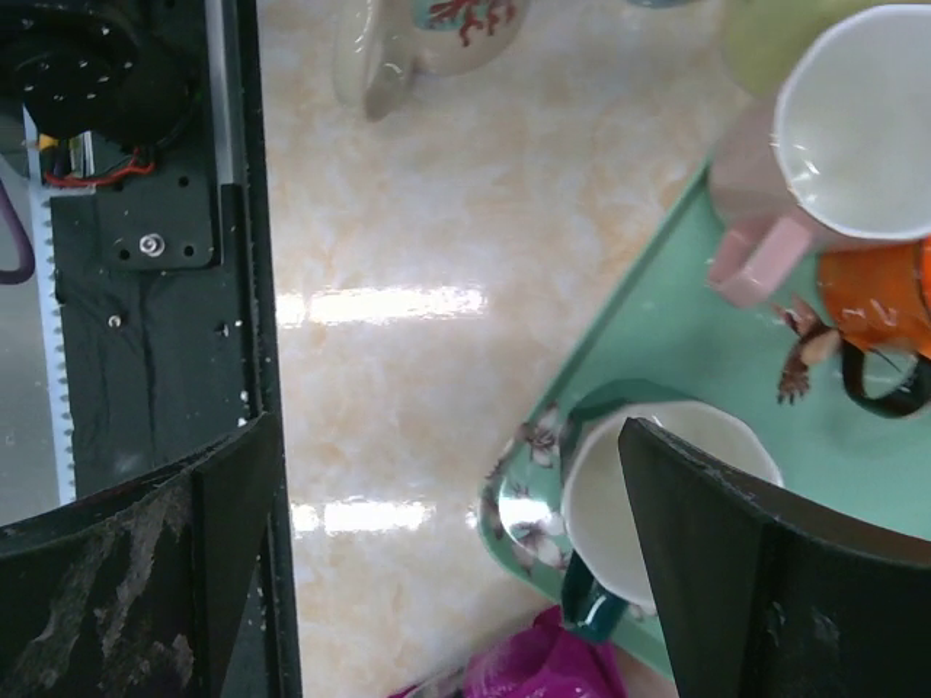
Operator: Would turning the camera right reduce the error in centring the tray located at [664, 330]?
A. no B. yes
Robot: B.
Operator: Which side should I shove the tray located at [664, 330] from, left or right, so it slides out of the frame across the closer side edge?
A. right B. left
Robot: B.
